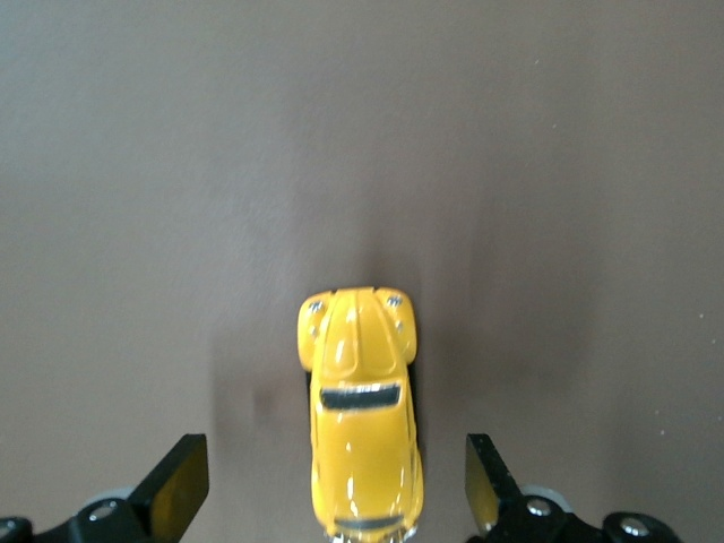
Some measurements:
The distance from the camera to the spot at (302, 32) is 0.182 metres.
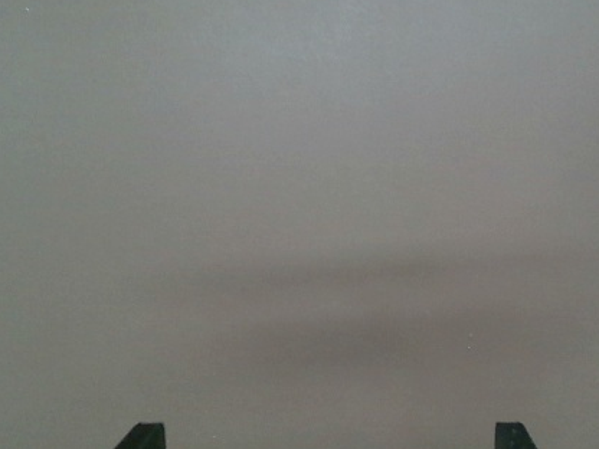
The distance from the camera to the spot at (245, 432) is 0.707 metres.
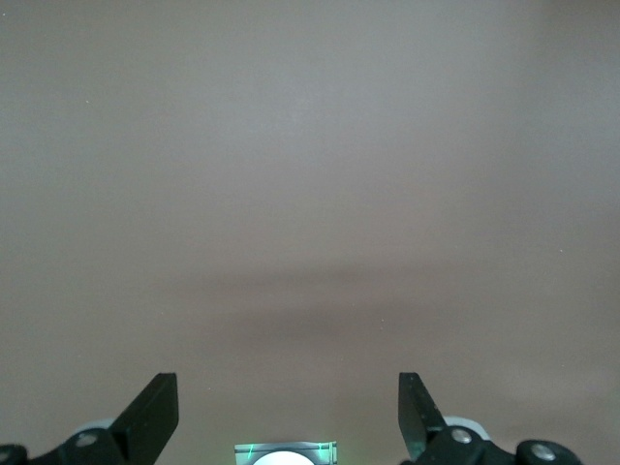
The distance from the camera to the spot at (123, 177) is 0.624 metres.
